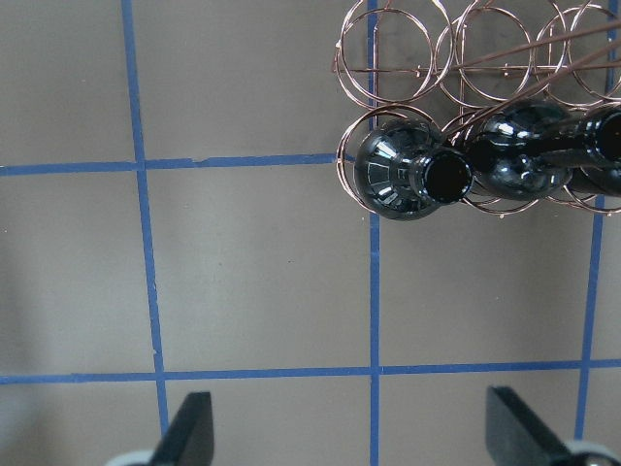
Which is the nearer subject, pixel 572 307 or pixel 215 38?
pixel 215 38

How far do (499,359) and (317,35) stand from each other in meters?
0.40

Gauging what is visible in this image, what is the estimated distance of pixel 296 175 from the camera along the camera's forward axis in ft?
1.54

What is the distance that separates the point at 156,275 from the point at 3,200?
17.9 centimetres

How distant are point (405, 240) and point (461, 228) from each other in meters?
0.06

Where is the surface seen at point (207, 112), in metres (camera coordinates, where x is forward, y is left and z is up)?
(0.459, 0.112, 0.121)

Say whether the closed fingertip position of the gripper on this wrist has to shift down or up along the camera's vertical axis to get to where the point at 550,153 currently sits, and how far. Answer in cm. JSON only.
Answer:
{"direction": "up", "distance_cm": 10.4}

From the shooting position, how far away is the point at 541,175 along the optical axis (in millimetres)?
282

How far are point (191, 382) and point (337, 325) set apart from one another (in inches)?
7.06

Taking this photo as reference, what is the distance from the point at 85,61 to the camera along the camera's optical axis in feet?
1.48

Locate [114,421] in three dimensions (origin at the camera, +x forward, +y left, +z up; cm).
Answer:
(52.2, 23.5, -22.4)

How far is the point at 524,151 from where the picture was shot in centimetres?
28.1

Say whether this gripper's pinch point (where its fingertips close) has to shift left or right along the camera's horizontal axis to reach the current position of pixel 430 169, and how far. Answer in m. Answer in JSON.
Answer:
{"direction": "right", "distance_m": 0.046}

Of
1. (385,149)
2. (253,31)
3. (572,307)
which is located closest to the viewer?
(385,149)

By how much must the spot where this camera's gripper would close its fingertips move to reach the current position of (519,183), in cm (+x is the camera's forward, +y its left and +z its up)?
(13.3, -12.2, 9.1)

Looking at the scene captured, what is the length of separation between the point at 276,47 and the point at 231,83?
5.8 centimetres

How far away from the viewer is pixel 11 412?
521mm

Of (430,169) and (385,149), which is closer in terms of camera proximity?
(430,169)

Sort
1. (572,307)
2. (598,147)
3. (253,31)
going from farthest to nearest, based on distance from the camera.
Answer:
(572,307)
(253,31)
(598,147)

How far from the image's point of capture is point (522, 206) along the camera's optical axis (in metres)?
0.47

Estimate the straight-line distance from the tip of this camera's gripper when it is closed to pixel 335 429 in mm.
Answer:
402

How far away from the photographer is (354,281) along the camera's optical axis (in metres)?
0.49

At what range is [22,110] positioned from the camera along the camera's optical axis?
1.504 ft

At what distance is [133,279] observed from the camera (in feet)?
1.61

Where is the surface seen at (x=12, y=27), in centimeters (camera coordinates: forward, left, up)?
(44.4, 30.4, 20.2)

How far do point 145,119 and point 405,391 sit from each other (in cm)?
41.1
